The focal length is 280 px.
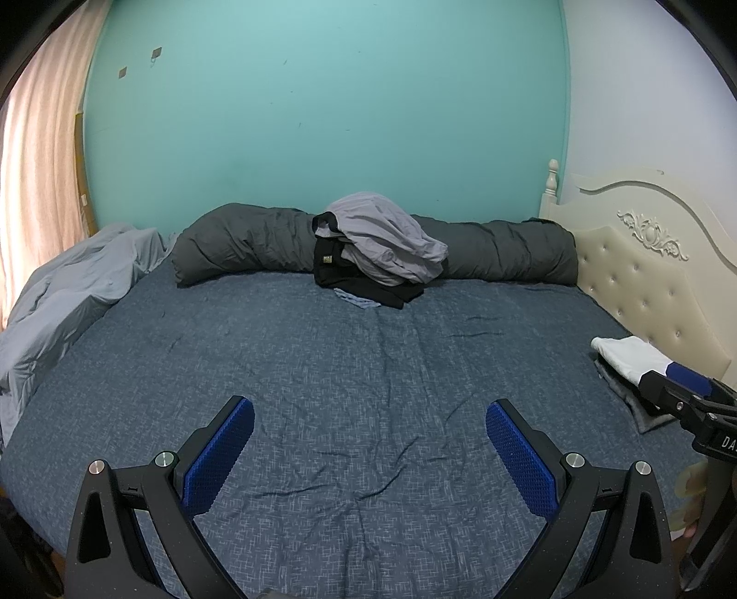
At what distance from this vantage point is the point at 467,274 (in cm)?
106.6

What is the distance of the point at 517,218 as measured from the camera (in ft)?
4.182

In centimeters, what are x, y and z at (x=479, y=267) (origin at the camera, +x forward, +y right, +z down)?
(105.2, 44.7, -16.0)

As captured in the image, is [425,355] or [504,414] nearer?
[504,414]

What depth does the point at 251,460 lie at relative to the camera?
0.405 metres

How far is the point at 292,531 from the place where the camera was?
12.06 inches

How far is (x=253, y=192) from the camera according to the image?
114.7 cm

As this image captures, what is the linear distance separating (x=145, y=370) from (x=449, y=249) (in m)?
1.087

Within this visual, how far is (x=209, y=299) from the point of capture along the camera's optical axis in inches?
32.46

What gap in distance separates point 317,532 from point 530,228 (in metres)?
1.302

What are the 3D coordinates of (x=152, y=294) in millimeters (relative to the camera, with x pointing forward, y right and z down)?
(804, -784, -47)

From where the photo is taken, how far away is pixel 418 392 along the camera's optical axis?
0.588 metres

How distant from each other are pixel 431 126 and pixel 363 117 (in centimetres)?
30.5

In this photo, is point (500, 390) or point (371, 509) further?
point (500, 390)

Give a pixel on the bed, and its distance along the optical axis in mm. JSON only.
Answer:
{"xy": [369, 368], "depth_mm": 642}

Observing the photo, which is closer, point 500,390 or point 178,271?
point 500,390

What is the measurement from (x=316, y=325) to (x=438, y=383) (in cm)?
36.1

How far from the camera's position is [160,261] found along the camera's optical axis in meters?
1.036
